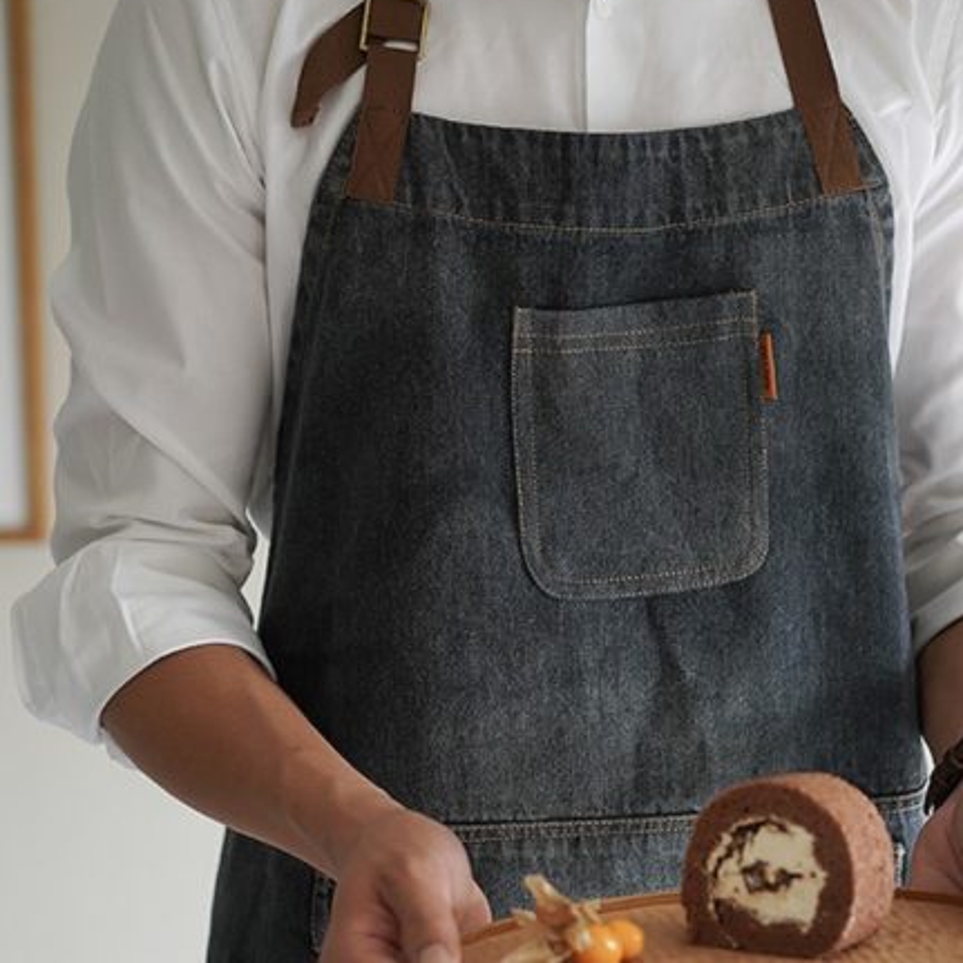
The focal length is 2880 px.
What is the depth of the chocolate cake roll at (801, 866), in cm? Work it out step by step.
Edge pixels: (682, 867), (896, 867)
Physical size ≈ 9.8 cm
Apparent size = 896 - 682 = 214 px
Distance from the camera = focal length · physical size / apparent size = 2880 · 9.8 / 214 = 131.9 cm
